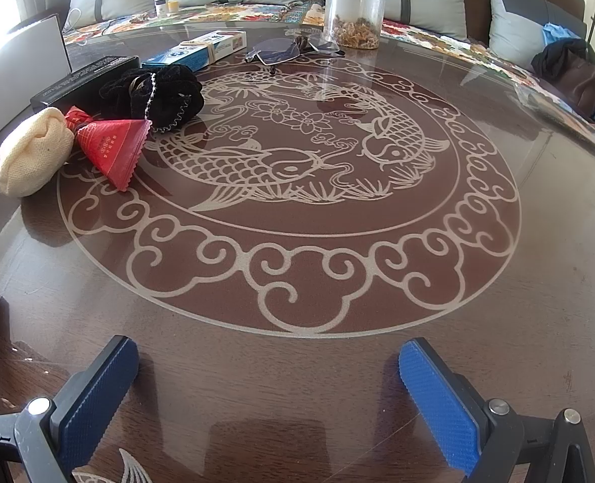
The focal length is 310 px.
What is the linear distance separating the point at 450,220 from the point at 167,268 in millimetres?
155

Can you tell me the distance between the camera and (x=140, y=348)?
4.25 inches

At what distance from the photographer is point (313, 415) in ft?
0.327

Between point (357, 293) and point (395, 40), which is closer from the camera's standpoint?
point (357, 293)

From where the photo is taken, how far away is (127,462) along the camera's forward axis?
0.259 ft

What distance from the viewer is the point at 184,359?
108 mm

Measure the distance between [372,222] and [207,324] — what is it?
0.097 meters

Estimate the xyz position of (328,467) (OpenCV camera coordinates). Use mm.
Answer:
(13, 79, 88)

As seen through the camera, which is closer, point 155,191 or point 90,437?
point 90,437

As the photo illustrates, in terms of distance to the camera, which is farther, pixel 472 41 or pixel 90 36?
pixel 472 41

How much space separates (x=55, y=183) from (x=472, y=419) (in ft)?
0.830

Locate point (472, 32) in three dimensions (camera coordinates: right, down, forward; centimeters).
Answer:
(76.5, -88.0, 93.1)

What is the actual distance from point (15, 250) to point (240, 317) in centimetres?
14.8

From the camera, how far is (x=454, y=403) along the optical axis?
2.73 inches

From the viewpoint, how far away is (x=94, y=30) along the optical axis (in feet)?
2.690

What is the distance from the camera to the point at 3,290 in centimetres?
11.2

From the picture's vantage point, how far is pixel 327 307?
128 millimetres

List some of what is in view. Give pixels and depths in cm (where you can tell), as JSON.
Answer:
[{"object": "hat", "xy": [27, 153], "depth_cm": 12.5}, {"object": "clear jar", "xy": [355, 8]}]
